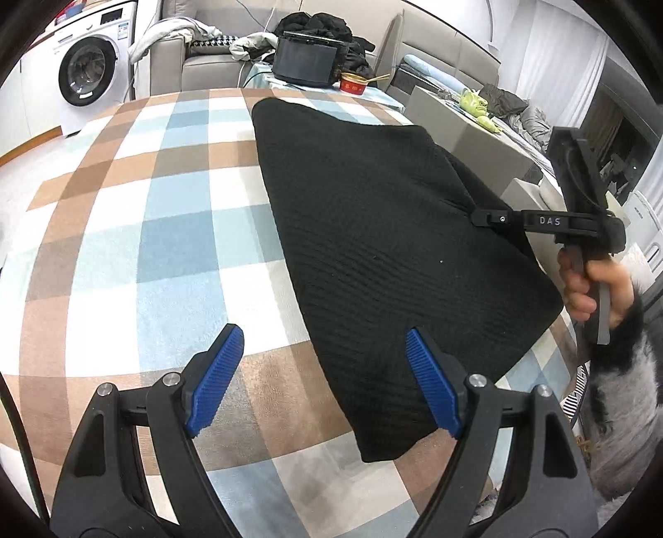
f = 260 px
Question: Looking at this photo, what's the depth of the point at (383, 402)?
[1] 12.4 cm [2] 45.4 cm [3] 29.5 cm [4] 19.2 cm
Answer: 1

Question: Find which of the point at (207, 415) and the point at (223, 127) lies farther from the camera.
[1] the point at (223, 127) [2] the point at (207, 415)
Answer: 1

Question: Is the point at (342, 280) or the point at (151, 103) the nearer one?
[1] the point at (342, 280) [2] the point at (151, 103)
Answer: 1

